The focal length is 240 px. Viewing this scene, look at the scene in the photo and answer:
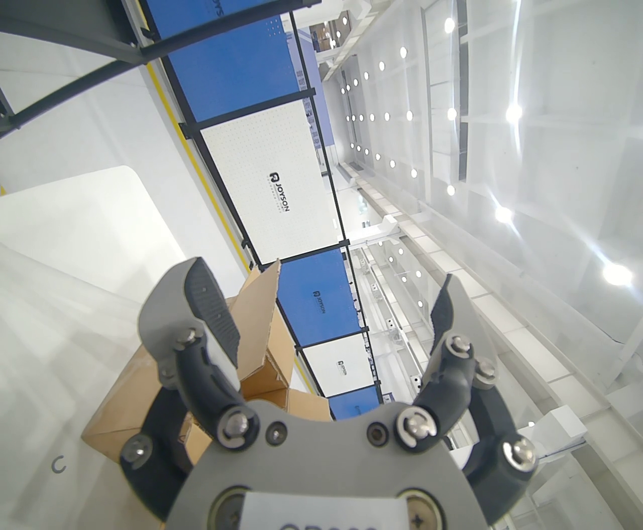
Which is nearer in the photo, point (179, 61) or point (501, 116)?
point (179, 61)

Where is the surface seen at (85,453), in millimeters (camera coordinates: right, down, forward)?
(-303, 235, 267)

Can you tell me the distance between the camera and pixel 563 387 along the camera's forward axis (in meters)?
6.123

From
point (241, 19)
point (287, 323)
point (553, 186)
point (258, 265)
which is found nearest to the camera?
point (241, 19)

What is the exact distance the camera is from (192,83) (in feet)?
6.033

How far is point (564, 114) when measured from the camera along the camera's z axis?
5.308 meters

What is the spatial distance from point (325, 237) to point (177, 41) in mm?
2304

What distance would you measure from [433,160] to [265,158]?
955.8 centimetres

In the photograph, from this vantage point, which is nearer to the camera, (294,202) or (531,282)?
(294,202)

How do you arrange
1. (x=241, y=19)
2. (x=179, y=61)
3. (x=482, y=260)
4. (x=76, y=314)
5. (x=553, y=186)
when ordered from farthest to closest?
(x=482, y=260) → (x=553, y=186) → (x=179, y=61) → (x=241, y=19) → (x=76, y=314)

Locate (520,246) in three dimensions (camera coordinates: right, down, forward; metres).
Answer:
(6.209, -0.592, 7.534)

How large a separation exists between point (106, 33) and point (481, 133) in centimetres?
1002.6

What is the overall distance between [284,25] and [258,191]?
1.334 meters

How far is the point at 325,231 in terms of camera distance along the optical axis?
2.668m

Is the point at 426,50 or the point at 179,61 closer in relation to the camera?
the point at 179,61

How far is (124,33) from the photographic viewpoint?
37.8 cm

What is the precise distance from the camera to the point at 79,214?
1.139 feet

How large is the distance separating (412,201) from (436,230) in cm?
194.0

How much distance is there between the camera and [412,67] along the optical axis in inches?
360.53

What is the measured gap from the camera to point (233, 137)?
208.7 centimetres

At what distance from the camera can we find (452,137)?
8620 millimetres

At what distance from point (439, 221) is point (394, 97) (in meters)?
6.000

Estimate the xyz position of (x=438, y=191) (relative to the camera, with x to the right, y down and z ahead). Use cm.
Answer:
(460.7, -308.5, 997.9)
